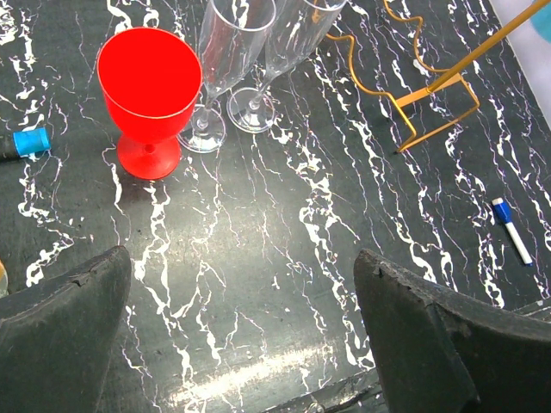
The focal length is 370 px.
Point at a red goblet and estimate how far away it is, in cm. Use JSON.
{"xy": [148, 64], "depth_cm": 33.5}
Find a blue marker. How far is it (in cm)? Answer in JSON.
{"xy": [501, 206], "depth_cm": 57.2}
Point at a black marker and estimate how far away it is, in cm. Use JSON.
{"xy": [14, 145], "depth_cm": 39.8}
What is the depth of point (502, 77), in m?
0.674
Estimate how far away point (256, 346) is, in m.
0.427
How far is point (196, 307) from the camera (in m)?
0.421
